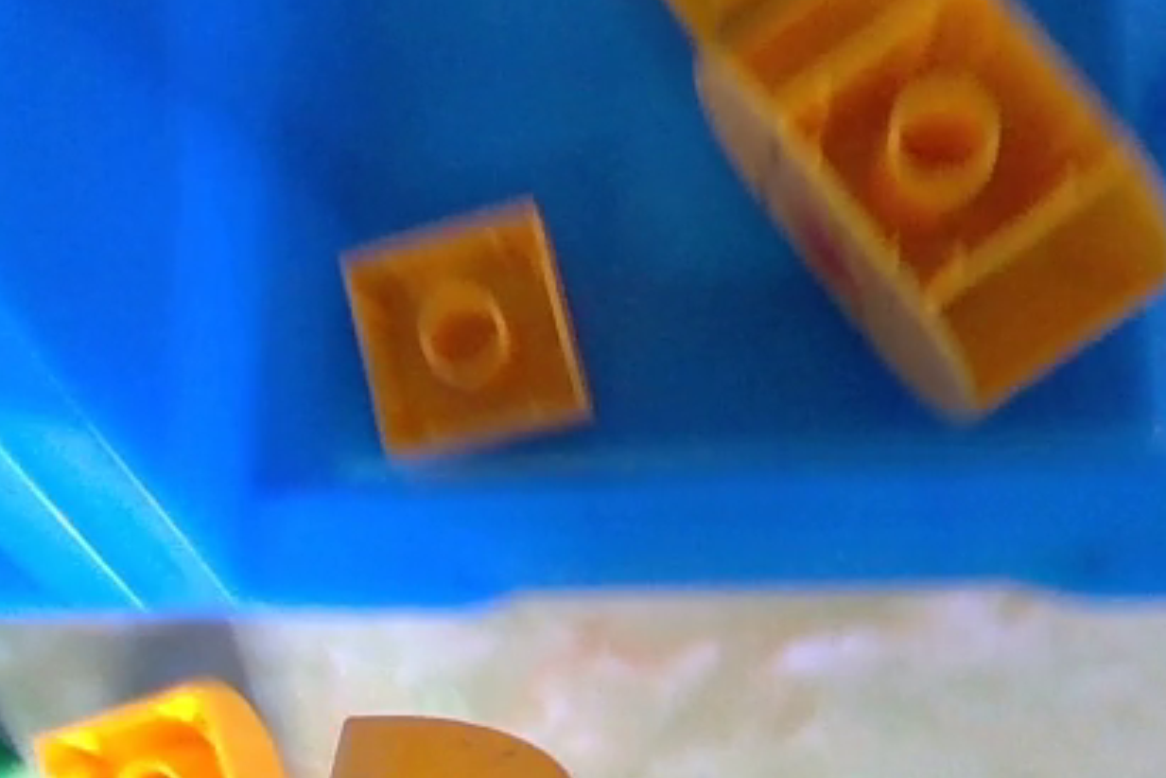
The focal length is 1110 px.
Which has the larger depth value, the small square orange brick or the blue tray seen at (134, 24)?
The small square orange brick lies farther out.
How broad is the small square orange brick?
Somewhere near 3.2 cm.
Measure the straight-line distance from the small square orange brick seen at (461, 322) to the blue tray seen at (134, 24).
Best guess: 6.9 cm.
